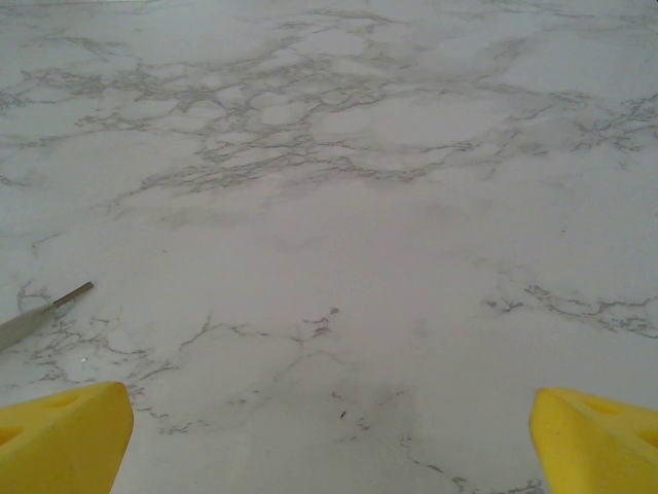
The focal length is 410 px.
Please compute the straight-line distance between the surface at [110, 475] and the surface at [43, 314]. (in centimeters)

Best guess: 12.2 cm.

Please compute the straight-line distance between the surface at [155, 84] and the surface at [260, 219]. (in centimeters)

Best guess: 16.4 cm.

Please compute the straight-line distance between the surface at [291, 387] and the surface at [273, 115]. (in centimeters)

Best guess: 17.9 cm.

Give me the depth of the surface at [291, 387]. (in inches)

About 6.1 in from the camera.

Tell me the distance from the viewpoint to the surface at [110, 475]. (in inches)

Approximately 3.5 in.

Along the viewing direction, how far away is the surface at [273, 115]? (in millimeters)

Its depth is about 263 mm.

